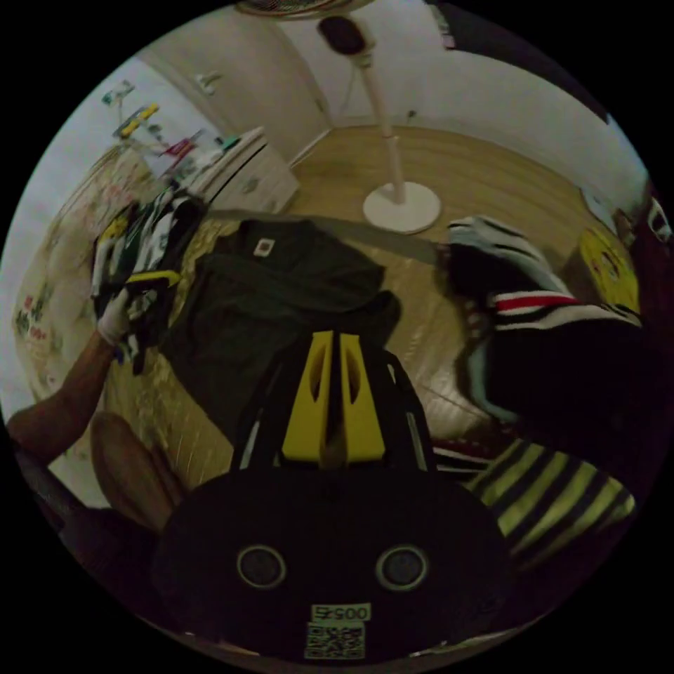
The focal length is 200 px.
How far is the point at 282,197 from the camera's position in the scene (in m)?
0.920

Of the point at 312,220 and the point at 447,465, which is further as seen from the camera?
the point at 312,220

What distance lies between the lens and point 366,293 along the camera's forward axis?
0.827ft

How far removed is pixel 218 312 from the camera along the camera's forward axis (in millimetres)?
333

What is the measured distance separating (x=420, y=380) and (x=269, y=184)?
1.148 m

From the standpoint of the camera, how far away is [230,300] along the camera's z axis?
0.323 m

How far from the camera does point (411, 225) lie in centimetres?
72.8

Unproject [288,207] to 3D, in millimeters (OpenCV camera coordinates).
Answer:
(-309, -820, 1017)

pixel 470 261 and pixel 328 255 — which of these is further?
pixel 328 255

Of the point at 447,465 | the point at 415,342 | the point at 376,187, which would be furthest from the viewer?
the point at 376,187

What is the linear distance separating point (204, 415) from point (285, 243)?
14.43 inches

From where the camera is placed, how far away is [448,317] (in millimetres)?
214

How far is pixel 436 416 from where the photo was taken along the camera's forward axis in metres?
0.200

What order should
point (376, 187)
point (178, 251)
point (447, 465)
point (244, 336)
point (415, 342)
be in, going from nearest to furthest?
point (447, 465) < point (415, 342) < point (244, 336) < point (178, 251) < point (376, 187)

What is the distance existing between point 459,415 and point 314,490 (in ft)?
0.696

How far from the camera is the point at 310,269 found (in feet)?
0.944

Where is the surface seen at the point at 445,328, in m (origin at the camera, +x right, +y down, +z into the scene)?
(0.127, -0.016, 0.214)

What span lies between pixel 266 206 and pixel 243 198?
0.156 m

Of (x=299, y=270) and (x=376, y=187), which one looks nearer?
(x=299, y=270)

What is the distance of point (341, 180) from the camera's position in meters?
0.956

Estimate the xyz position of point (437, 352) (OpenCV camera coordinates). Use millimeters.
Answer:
(115, 13, 212)

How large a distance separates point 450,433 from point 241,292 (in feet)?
1.268

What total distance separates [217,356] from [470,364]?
38.6 centimetres
